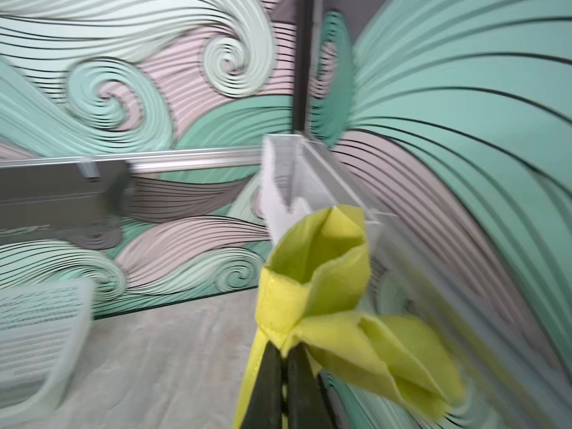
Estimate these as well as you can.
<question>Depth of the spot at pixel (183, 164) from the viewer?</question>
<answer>Depth: 508 mm.</answer>
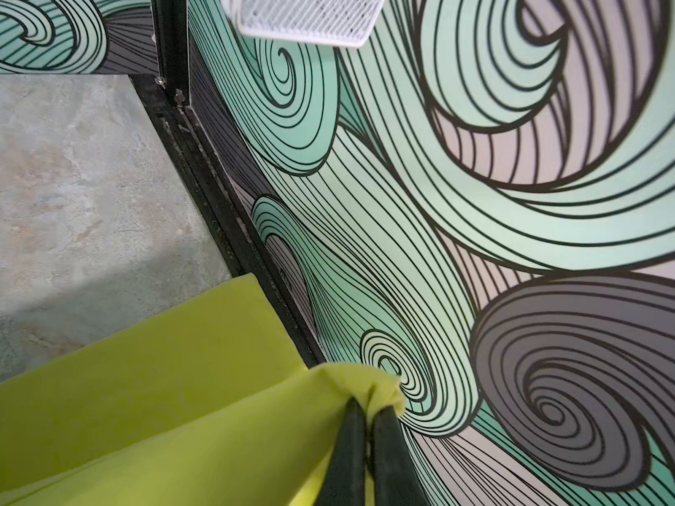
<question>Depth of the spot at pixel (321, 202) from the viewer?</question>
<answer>Depth: 295 mm.</answer>
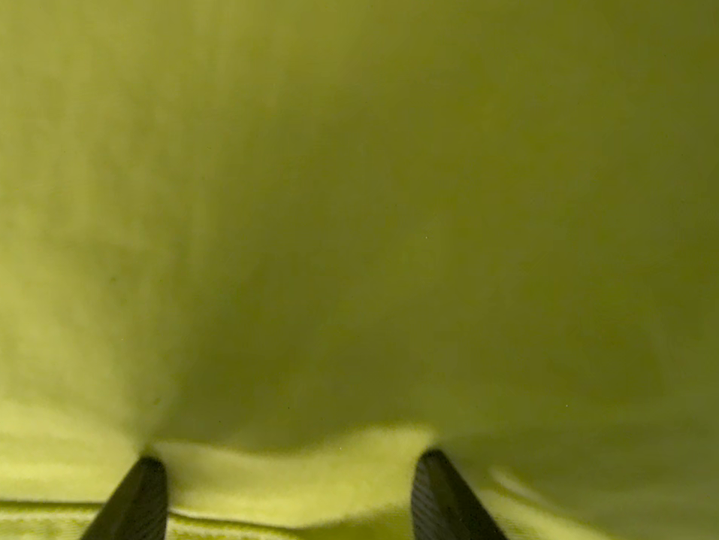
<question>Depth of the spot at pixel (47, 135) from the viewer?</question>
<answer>Depth: 54 mm.</answer>
